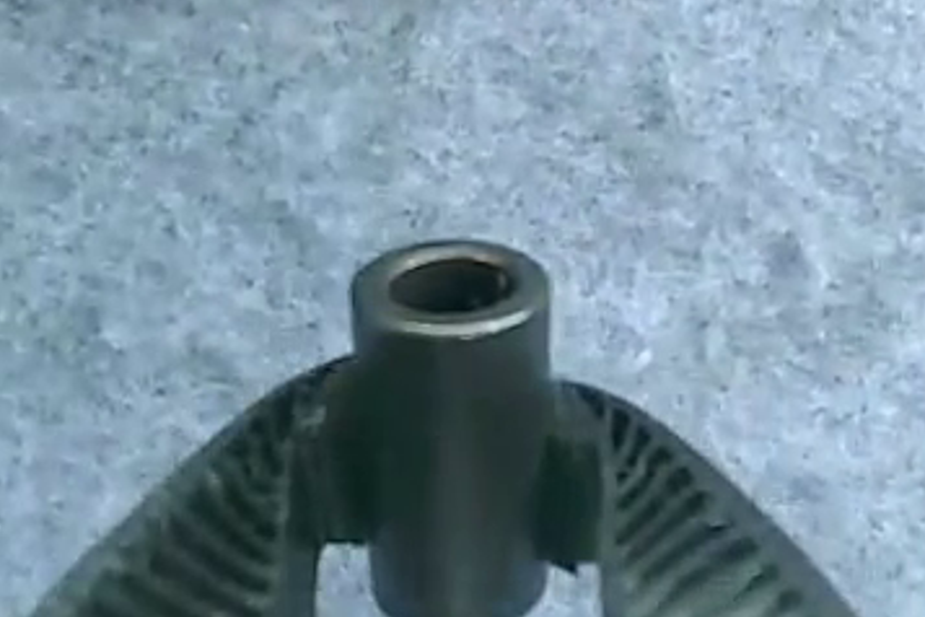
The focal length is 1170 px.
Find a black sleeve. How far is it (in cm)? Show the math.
Pixel: (452, 340)
Opposite edges: (330, 436), (545, 439)
Size in the image = sqrt((545 - 330)^2 + (439 - 436)^2) = 215 px
True size ≈ 2.0 cm
Distance from the camera = focal length * true size / size in the image = 1170 * 2.0 / 215 = 10.9 cm
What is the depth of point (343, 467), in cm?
11.1
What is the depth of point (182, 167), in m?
0.168
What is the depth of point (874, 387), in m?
0.159
